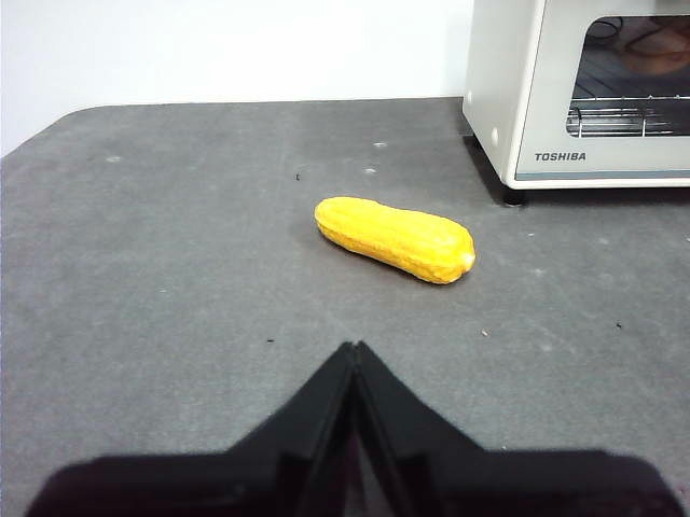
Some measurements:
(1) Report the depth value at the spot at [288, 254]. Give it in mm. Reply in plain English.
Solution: From the viewpoint of this photo, the spot at [288, 254] is 384 mm away.
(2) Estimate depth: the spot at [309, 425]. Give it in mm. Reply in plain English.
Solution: The spot at [309, 425] has a depth from the camera of 86 mm.
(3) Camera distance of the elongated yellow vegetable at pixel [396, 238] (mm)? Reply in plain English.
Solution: The range from the camera to the elongated yellow vegetable at pixel [396, 238] is 340 mm.
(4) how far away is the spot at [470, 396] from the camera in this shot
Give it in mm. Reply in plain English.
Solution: From the lens, the spot at [470, 396] is about 265 mm away.
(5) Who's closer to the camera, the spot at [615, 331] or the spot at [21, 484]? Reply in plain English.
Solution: Of the spot at [21, 484] and the spot at [615, 331], the one nearer the lens is the spot at [21, 484].
